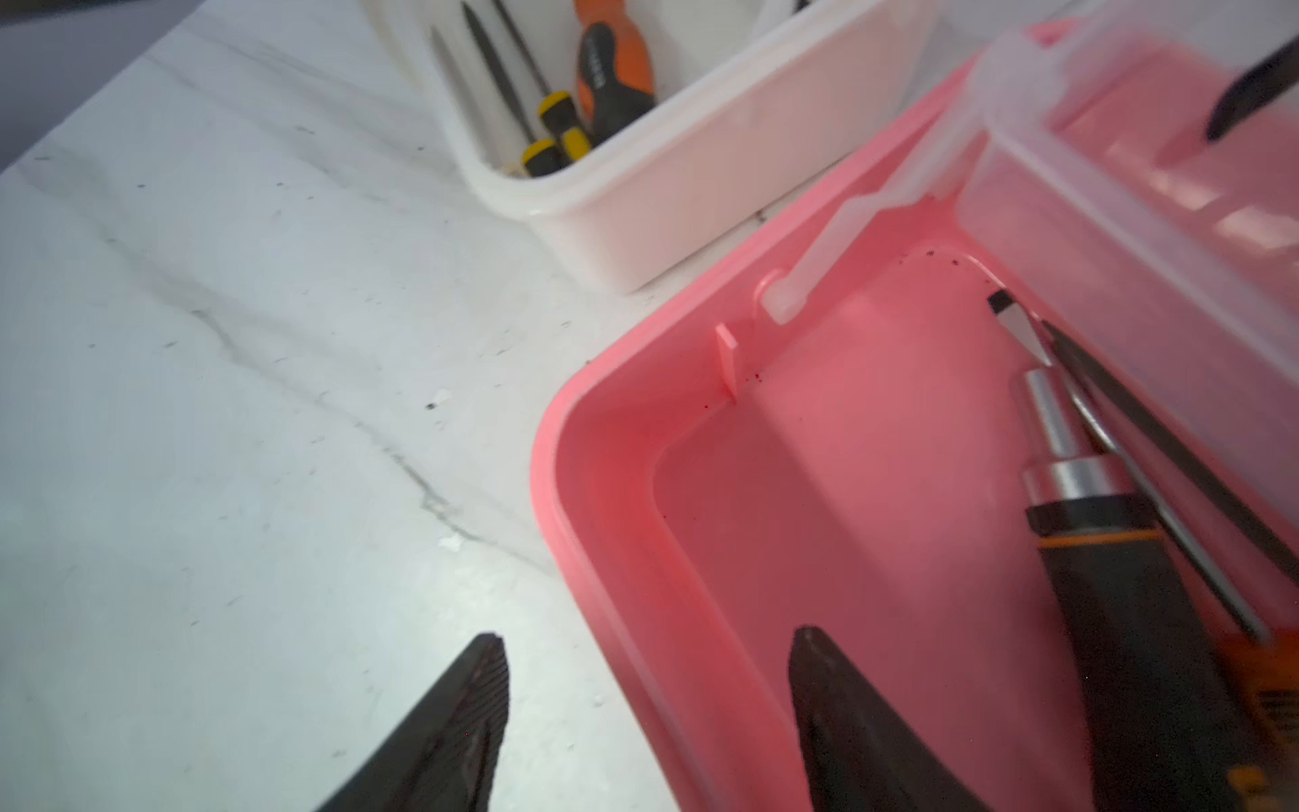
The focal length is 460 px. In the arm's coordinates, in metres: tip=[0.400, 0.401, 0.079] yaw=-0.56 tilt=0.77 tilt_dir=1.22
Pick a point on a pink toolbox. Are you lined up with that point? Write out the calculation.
Pink toolbox: at (605, 436)
Where the gripper would land if it went straight down: (649, 656)
Error right in the image ≈ -0.018 m
Error up in the image ≈ 0.051 m
Image right, in the arm's axes = (cos(yaw), sin(yaw)) = (cos(-0.56), sin(-0.56)) = (0.847, -0.531)
Image up, in the arm's axes = (-sin(yaw), cos(yaw)) = (0.531, 0.847)
Move = error right * image right + error up * image up = -0.018 * (0.847, -0.531) + 0.051 * (0.531, 0.847) = (0.012, 0.053) m
Goal = tip + move = (0.400, 0.401) + (0.012, 0.053) = (0.412, 0.454) m
Distance to move = sqrt(0.012^2 + 0.053^2) = 0.054 m
Lined up (within 0.02 m)? 0.054 >= 0.02, so no
